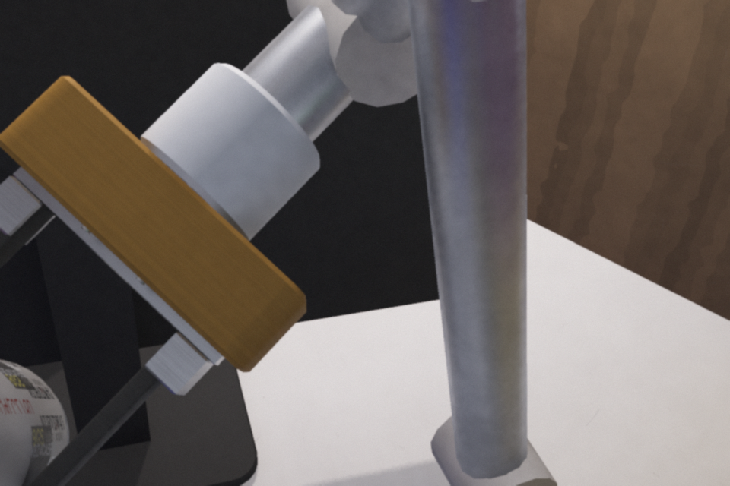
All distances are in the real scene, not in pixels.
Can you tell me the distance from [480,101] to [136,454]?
503 millimetres

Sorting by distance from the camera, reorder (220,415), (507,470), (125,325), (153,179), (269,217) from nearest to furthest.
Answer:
1. (153,179)
2. (269,217)
3. (507,470)
4. (125,325)
5. (220,415)

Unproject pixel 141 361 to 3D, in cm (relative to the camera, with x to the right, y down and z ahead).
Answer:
(-19.6, 10.5, 85.9)

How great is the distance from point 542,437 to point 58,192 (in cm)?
53.7

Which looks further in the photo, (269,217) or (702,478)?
(702,478)

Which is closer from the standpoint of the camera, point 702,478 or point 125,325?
point 125,325

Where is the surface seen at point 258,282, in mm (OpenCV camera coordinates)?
(-47, 17, 430)

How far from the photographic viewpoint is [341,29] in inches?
17.53

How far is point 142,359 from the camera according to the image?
2.826 feet

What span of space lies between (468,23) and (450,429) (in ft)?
1.198

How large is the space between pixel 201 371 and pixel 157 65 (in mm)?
229

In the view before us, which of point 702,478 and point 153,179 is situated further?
point 702,478

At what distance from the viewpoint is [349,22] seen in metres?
0.443

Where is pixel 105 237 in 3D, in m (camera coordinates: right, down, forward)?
(-0.114, -0.003, 0.430)

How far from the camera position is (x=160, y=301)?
449 mm

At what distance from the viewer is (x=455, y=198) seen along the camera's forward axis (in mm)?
453

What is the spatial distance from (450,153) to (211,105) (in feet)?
0.359

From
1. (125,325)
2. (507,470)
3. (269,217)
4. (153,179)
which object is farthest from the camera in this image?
(125,325)

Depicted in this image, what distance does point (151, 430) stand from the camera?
807 mm

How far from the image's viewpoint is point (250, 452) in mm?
798

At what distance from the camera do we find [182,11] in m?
0.576

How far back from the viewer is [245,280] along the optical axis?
0.429 metres

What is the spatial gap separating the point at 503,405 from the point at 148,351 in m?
0.399
